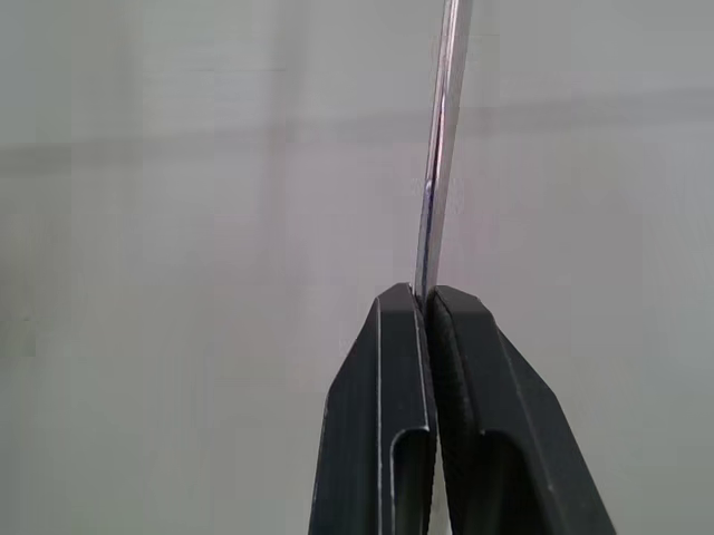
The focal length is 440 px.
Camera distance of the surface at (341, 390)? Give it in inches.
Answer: 2.6
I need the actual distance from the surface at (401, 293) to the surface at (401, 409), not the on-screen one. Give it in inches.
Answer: 1.2
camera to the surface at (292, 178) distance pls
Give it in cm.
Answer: 17.1
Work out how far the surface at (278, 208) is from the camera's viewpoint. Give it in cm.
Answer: 16.9
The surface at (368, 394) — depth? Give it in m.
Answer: 0.064
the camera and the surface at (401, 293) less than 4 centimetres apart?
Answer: no
